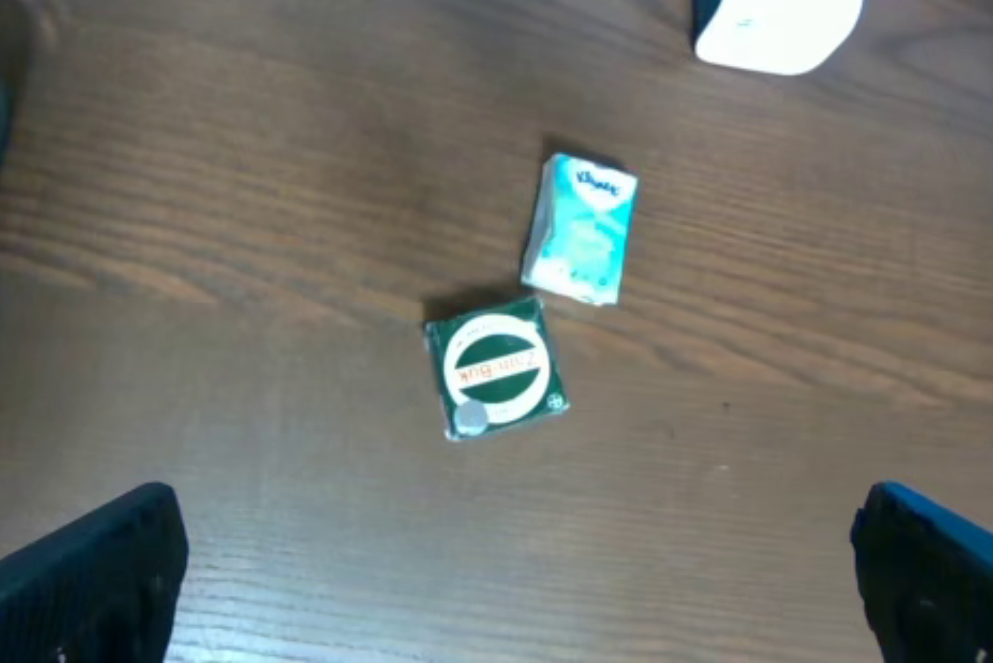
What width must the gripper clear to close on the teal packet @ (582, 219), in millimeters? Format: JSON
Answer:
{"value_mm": 52}
